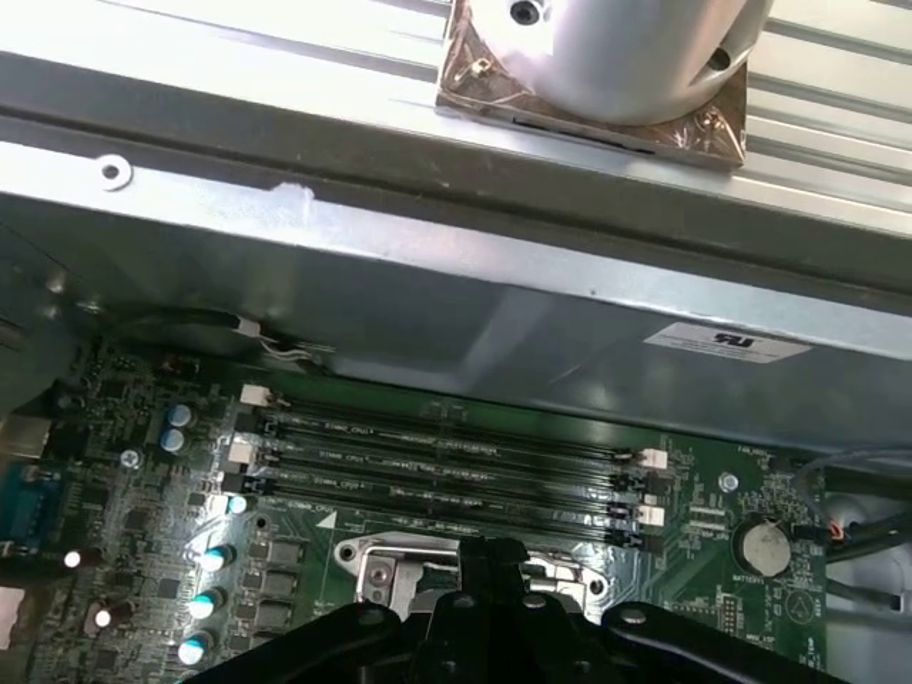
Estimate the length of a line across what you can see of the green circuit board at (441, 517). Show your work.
Physical size ~ 28.5 cm
Opposite edges: (62, 513), (809, 522)
Size in pixels = sqrt((809 - 62)**2 + (522 - 513)**2) = 747 px
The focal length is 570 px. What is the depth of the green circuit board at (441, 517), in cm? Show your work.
Distance = focal length * physical size / size in pixels = 570 * 28.5 / 747 = 21.7 cm
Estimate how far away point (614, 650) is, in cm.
10.4
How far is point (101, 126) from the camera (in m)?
0.072
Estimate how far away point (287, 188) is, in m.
0.074
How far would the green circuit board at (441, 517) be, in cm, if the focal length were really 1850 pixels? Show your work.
Distance = focal length * physical size / size in pixels = 1850 * 28.5 / 747 = 70.6 cm
